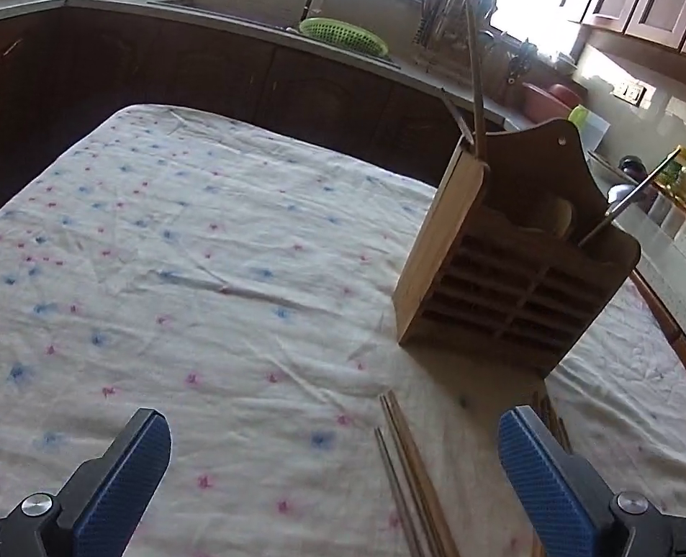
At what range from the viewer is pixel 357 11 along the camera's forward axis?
1596 millimetres

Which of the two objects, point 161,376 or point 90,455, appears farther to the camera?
point 161,376

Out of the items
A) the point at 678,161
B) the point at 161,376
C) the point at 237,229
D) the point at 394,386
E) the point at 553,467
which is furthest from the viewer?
the point at 678,161

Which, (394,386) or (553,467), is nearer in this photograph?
(553,467)

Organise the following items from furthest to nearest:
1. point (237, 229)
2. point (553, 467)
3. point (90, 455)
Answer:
point (237, 229), point (90, 455), point (553, 467)

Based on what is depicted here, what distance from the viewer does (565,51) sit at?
1.75m

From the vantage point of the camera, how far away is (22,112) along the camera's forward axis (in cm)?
108.3

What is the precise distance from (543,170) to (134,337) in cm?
31.8

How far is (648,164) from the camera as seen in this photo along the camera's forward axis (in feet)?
4.42

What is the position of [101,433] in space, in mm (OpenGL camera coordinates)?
(-123, -79, -194)

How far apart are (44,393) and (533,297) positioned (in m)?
0.33

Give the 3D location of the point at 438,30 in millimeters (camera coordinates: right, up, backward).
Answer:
(387, 993, -1555)

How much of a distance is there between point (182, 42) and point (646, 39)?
4.866 ft

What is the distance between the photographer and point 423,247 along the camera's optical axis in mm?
338

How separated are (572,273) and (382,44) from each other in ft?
4.27

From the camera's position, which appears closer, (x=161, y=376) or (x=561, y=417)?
(x=161, y=376)

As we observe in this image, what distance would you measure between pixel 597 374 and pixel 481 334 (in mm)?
175

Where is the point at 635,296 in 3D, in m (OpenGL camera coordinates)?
(0.487, -0.028, -0.625)

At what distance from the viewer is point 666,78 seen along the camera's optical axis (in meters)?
1.25

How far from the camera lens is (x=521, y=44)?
1.64 m

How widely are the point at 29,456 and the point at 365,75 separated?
1.31 metres

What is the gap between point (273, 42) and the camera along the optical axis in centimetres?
118.3

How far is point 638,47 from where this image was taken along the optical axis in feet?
3.88
